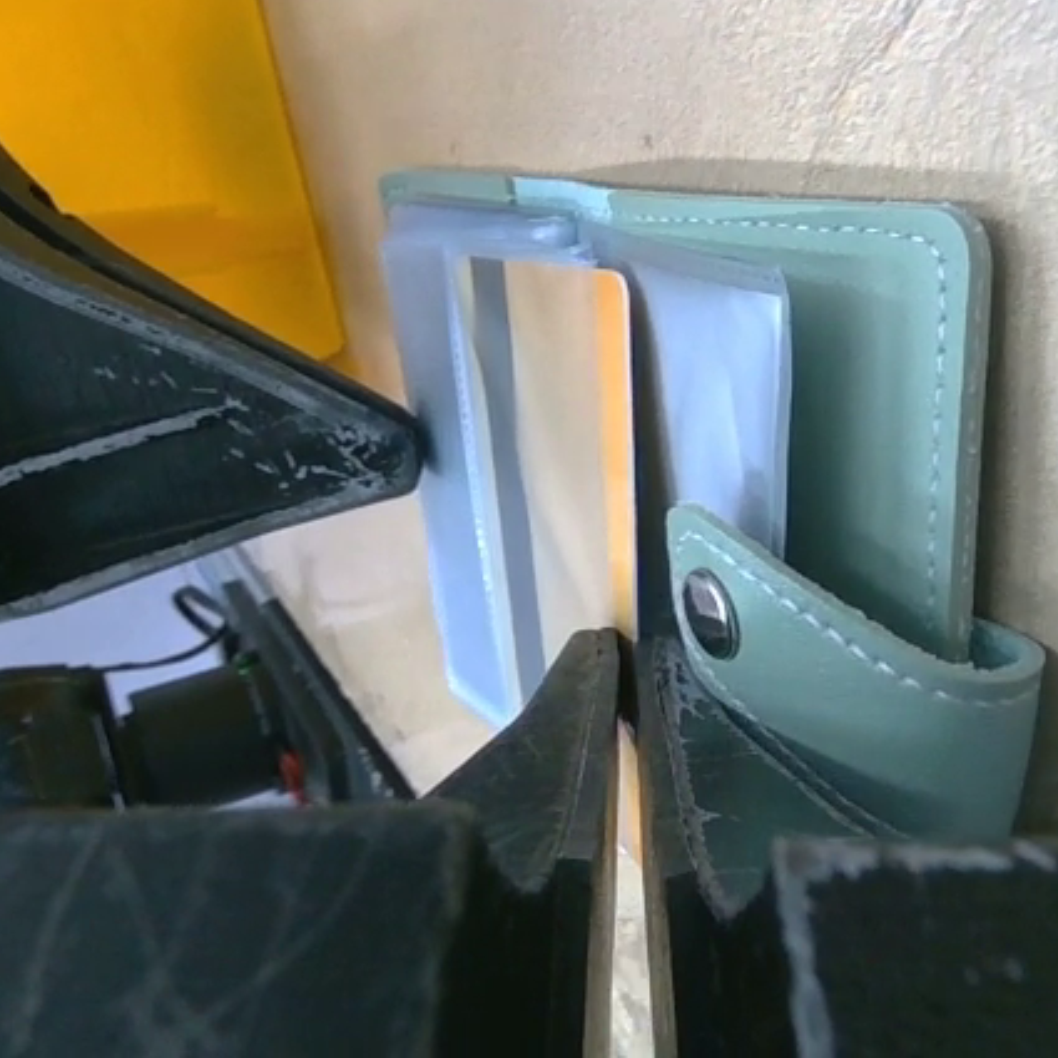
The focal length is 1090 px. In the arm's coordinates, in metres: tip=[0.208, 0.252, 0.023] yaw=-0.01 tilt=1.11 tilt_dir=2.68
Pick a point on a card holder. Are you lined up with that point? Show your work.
Card holder: at (857, 670)
Going straight down, the gripper lands at: (729, 636)
Offset right in the image ~ 0.048 m
Offset up in the image ~ 0.027 m, after correcting for the viewing angle (in raw pixels, the point is below the landing spot)
Image right, in the arm's axes = (cos(yaw), sin(yaw)) = (cos(-0.01), sin(-0.01)) = (1.000, -0.010)
Image up, in the arm's axes = (-sin(yaw), cos(yaw)) = (0.010, 1.000)
Move = offset right * image right + offset up * image up = 0.048 * (1.000, -0.010) + 0.027 * (0.010, 1.000) = (0.048, 0.027) m
Goal = tip + move = (0.208, 0.252) + (0.048, 0.027) = (0.256, 0.279) m
Length of the move = sqrt(0.048**2 + 0.027**2) = 0.055 m
Lined up (within 0.02 m)? 0.055 >= 0.02, so no
